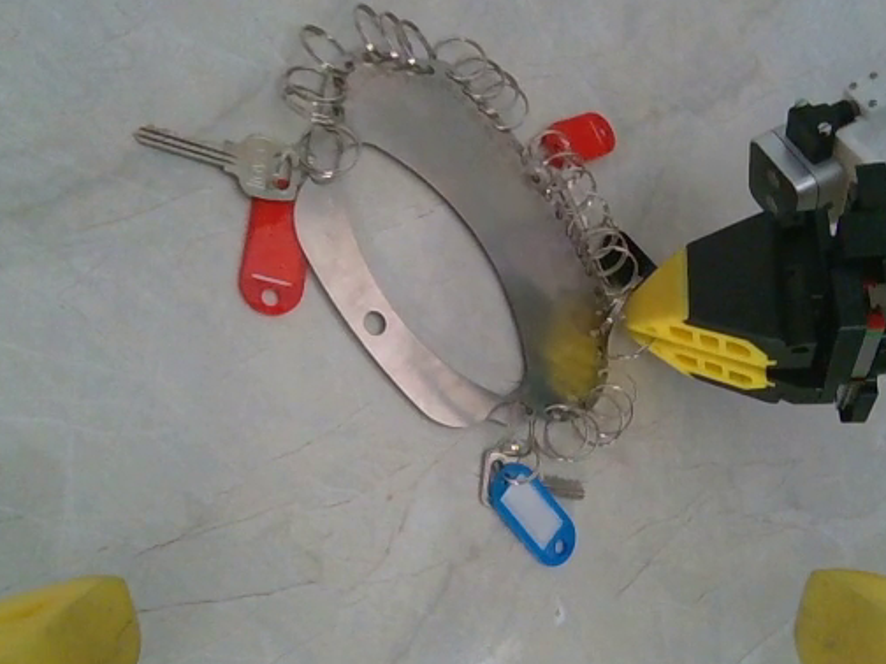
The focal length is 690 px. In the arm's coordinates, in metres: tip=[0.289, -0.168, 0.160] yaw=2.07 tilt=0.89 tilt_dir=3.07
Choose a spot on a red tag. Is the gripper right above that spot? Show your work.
Red tag: pixel (579, 136)
Going straight down, the gripper lands at: (205, 566)
Gap right in the picture ≈ 0.148 m
Gap up in the picture ≈ 0.187 m
Picture right, in the arm's axes = (cos(yaw), sin(yaw)) = (cos(2.07), sin(2.07)) = (-0.479, 0.878)
Picture up, in the arm's axes = (-sin(yaw), cos(yaw)) = (-0.878, -0.479)
Move = gap right * picture right + gap up * picture up = 0.148 * (-0.479, 0.878) + 0.187 * (-0.878, -0.479) = (-0.235, 0.040) m
Goal = tip + move = (0.289, -0.168) + (-0.235, 0.040) = (0.054, -0.128) m
Length of the move = sqrt((-0.235)^2 + 0.040^2) = 0.238 m
Lined up (within 0.02 m)? 0.238 >= 0.02, so no
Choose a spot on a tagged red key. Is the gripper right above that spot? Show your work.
Tagged red key: pixel (268, 259)
Going straight down, the gripper lands at: (205, 566)
Gap right in the picture ≈ 0.011 m
Gap up in the picture ≈ 0.100 m
Picture right, in the arm's axes = (cos(yaw), sin(yaw)) = (cos(2.07), sin(2.07)) = (-0.479, 0.878)
Picture up, in the arm's axes = (-sin(yaw), cos(yaw)) = (-0.878, -0.479)
Move = gap right * picture right + gap up * picture up = 0.011 * (-0.479, 0.878) + 0.100 * (-0.878, -0.479) = (-0.093, -0.038) m
Goal = tip + move = (0.289, -0.168) + (-0.093, -0.038) = (0.196, -0.206) m
Length of the move = sqrt((-0.093)^2 + (-0.038)^2) = 0.100 m
Lined up (within 0.02 m)? 0.100 >= 0.02, so no
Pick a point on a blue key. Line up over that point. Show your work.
Blue key: pixel (535, 513)
Going straight down, the gripper lands at: (205, 566)
Gap right in the picture ≈ 0.125 m
Gap up in the picture ≈ 0.016 m
Picture right, in the arm's axes = (cos(yaw), sin(yaw)) = (cos(2.07), sin(2.07)) = (-0.479, 0.878)
Picture up, in the arm's axes = (-sin(yaw), cos(yaw)) = (-0.878, -0.479)
Move = gap right * picture right + gap up * picture up = 0.125 * (-0.479, 0.878) + 0.016 * (-0.878, -0.479) = (-0.074, 0.102) m
Goal = tip + move = (0.289, -0.168) + (-0.074, 0.102) = (0.215, -0.066) m
Length of the move = sqrt((-0.074)^2 + 0.102^2) = 0.126 m
Lined up already (within 0.02 m)? 0.126 >= 0.02, so no
